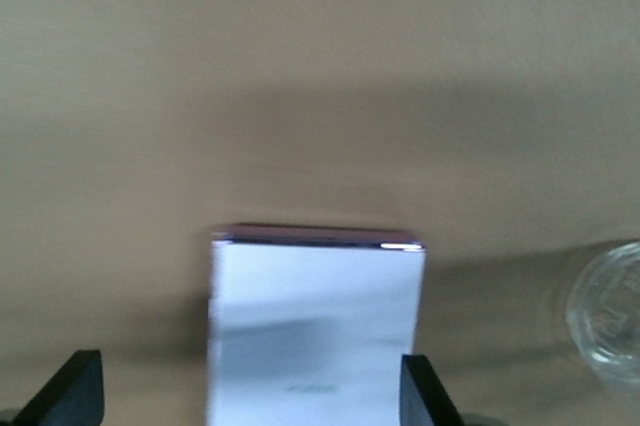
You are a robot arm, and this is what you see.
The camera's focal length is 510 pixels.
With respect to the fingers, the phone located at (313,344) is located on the right.
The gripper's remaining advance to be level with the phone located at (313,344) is 0.031 m.
